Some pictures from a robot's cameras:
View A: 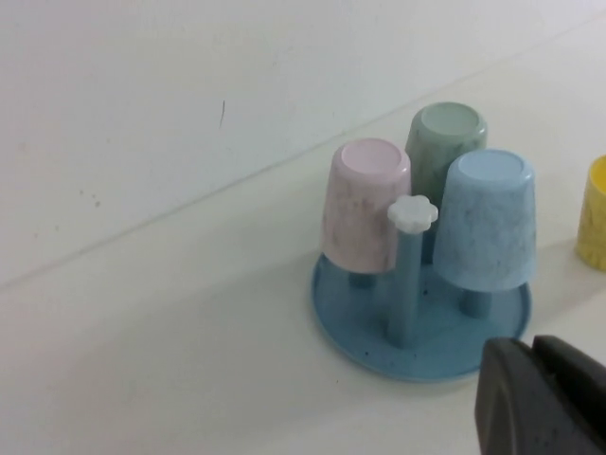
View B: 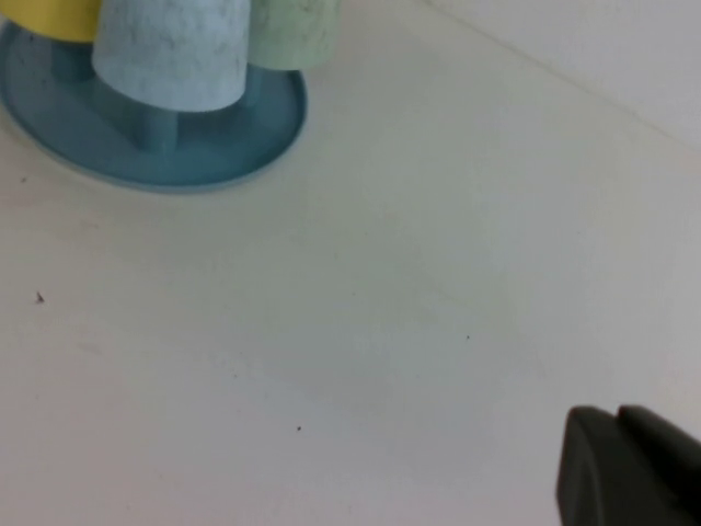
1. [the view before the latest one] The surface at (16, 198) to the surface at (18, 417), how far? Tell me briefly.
approx 193 mm
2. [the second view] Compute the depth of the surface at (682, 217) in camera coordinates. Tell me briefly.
I'd estimate 517 mm.
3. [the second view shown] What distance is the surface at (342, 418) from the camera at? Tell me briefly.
336 mm or so.
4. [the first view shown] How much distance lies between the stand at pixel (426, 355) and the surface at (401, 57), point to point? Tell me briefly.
roughly 397 mm
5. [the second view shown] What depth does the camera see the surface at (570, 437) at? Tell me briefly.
Roughly 114 mm from the viewpoint.
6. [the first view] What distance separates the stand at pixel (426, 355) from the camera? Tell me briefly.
Approximately 473 mm.
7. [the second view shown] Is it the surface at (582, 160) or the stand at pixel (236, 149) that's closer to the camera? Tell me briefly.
the stand at pixel (236, 149)
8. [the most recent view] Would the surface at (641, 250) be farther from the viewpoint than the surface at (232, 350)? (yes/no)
yes
